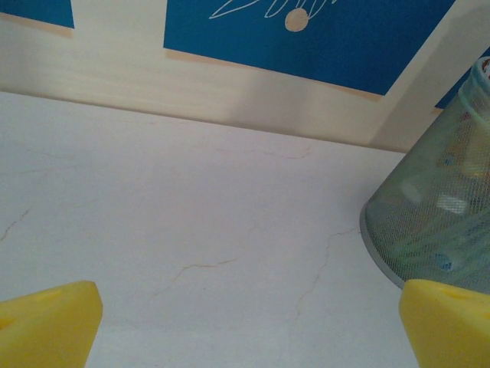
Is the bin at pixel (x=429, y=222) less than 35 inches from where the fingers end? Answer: yep
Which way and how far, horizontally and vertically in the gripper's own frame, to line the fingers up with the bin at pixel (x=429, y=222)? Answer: right by 8.9 inches; down by 5.2 inches
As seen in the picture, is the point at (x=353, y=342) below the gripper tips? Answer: yep
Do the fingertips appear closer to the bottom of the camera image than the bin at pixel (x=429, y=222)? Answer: yep
